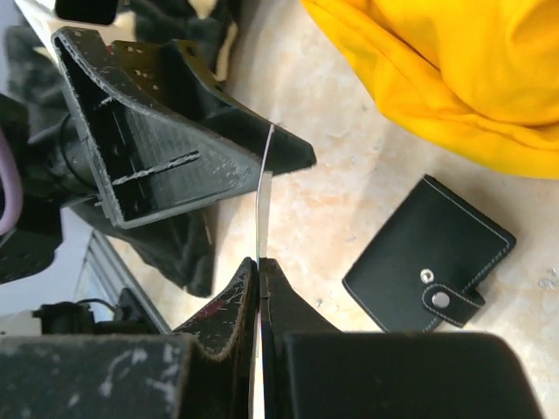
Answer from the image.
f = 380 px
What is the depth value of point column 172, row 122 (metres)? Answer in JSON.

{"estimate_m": 0.176}

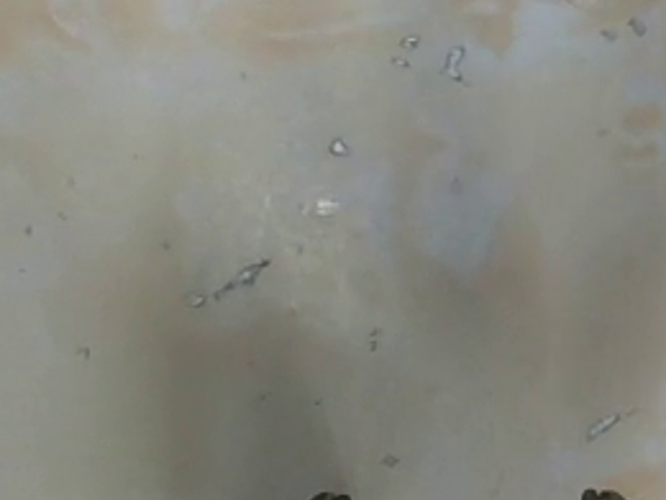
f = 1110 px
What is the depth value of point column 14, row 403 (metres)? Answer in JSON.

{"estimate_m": 0.134}

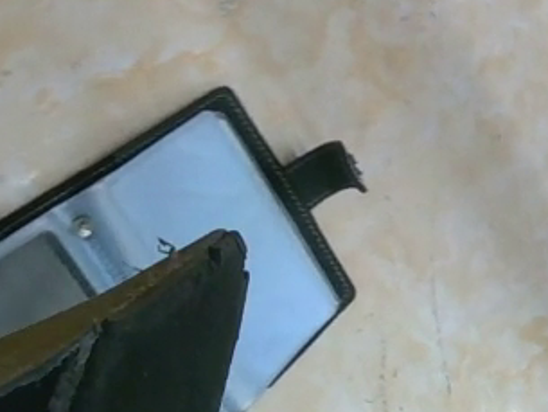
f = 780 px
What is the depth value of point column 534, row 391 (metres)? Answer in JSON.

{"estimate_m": 0.400}

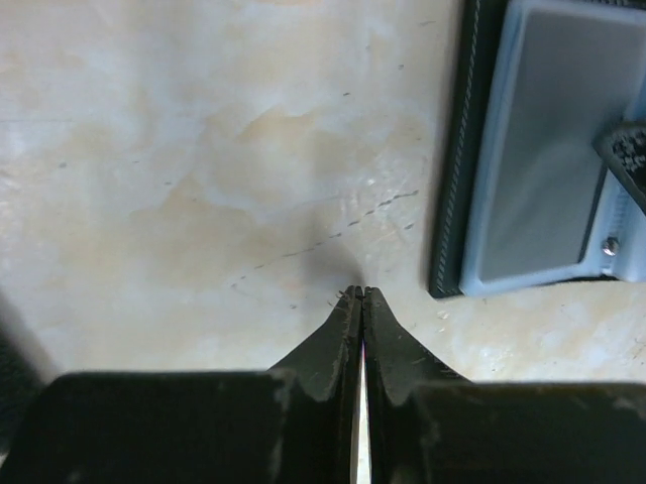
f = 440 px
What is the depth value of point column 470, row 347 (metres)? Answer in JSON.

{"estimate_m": 0.176}

